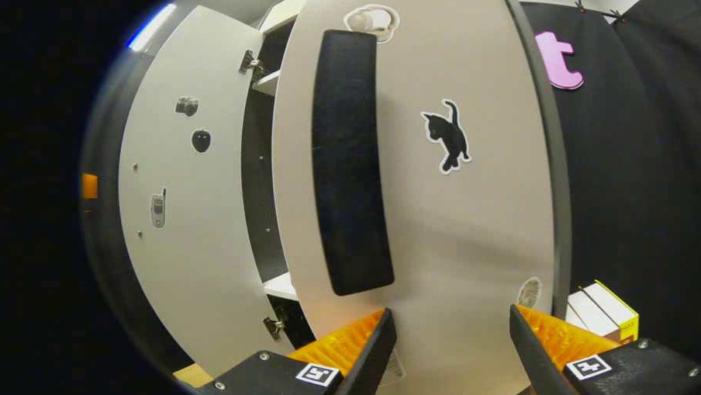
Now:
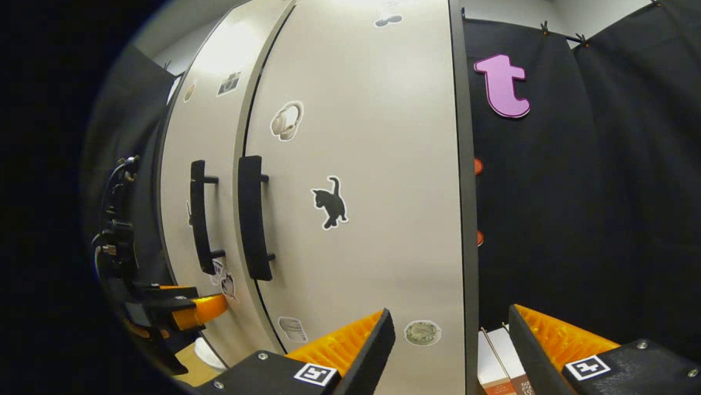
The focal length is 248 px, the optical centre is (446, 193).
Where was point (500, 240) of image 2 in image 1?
[572, 212]
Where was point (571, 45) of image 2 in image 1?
[609, 20]
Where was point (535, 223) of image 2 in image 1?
[604, 194]
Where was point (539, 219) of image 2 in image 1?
[607, 190]
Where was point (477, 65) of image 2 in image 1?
[526, 39]
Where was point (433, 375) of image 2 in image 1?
hidden
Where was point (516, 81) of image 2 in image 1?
[565, 55]
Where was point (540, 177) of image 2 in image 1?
[603, 147]
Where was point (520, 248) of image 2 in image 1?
[591, 221]
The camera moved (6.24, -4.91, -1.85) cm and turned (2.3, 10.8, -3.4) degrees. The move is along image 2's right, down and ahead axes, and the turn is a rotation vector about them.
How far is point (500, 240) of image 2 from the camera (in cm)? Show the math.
Match in image 1: (572, 212)
Lens distortion: too large to triangulate
Depth by eye ≈ 68.2 cm
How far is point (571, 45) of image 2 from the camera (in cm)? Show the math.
Match in image 1: (609, 20)
Lens distortion: too large to triangulate
Depth by eye ≈ 82.1 cm
